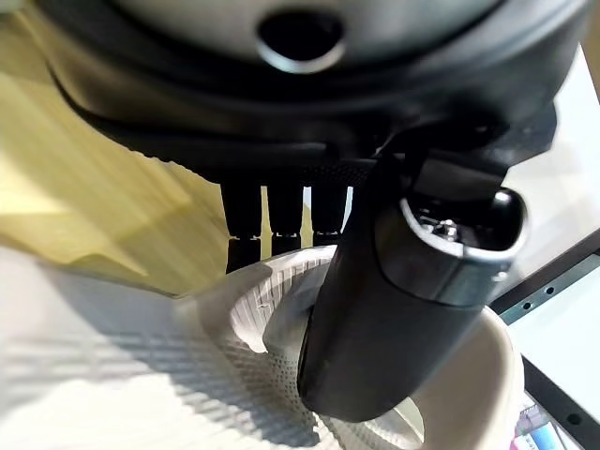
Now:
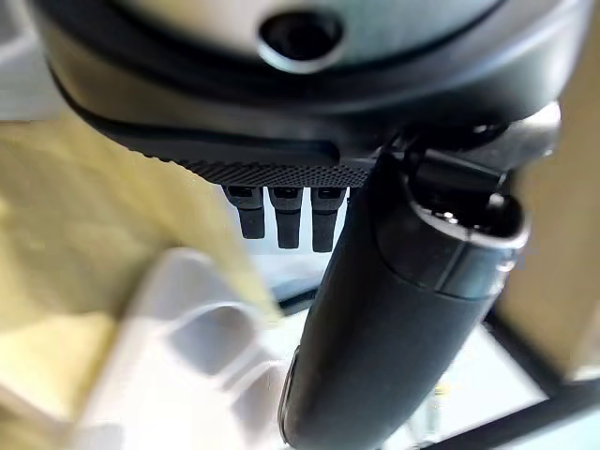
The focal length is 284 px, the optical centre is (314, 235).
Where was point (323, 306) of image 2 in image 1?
on the gripper
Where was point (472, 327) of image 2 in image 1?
on the gripper
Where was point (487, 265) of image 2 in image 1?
on the gripper
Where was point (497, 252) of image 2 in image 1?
on the gripper
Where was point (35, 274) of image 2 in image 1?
out of view
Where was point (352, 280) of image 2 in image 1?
on the gripper
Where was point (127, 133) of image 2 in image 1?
on the gripper
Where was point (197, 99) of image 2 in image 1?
on the gripper
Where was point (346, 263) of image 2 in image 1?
on the gripper
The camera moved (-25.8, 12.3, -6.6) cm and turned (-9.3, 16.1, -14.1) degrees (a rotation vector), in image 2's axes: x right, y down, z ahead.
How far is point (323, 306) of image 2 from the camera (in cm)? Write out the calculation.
Match in image 1: it moves with the camera, so can't triangulate
Depth by eye ≈ 7.1 cm
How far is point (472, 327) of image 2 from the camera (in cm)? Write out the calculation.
Match in image 1: it moves with the camera, so can't triangulate
Depth by eye ≈ 5.9 cm
